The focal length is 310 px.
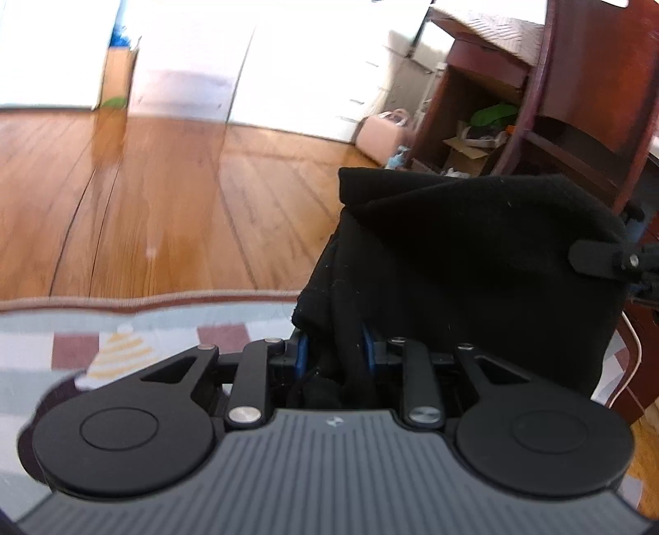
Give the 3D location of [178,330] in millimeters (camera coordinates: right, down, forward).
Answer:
(-201, 91, 366)

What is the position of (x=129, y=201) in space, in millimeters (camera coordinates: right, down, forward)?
(-418, -124, 534)

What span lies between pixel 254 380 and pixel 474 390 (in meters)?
0.06

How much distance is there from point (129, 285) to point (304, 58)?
49.49 inches

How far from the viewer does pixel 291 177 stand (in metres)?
0.92

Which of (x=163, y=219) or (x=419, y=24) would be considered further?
(x=419, y=24)

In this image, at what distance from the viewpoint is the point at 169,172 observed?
2.246 feet

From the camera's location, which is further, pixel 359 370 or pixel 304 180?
pixel 304 180

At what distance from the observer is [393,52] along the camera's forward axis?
132.0 cm

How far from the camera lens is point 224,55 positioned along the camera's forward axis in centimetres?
101.9

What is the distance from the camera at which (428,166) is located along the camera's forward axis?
1.18 meters

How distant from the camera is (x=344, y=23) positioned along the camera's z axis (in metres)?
1.12

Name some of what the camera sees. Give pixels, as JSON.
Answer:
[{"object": "black garment", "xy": [466, 264]}]

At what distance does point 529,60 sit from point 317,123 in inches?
41.14

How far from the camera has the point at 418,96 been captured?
1.54 metres

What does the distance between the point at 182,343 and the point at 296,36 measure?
132.3 cm

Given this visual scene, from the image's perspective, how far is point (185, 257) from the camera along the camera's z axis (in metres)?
0.48

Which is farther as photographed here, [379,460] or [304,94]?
[304,94]
